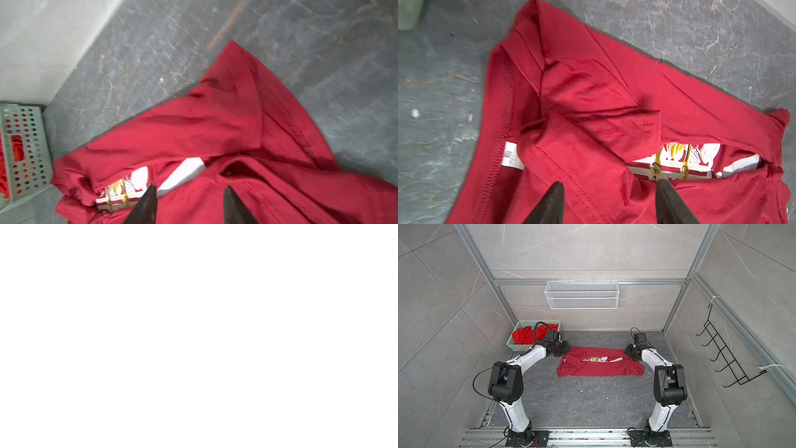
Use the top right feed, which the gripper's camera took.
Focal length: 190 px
Does the small white label at [511, 158] lie on the left-hand or right-hand side of the gripper?
Answer: Left.
Advance the TCP 2.7 centimetres along its approach direction: would it remain short of the small white label at [511, 158]?
Answer: Yes.
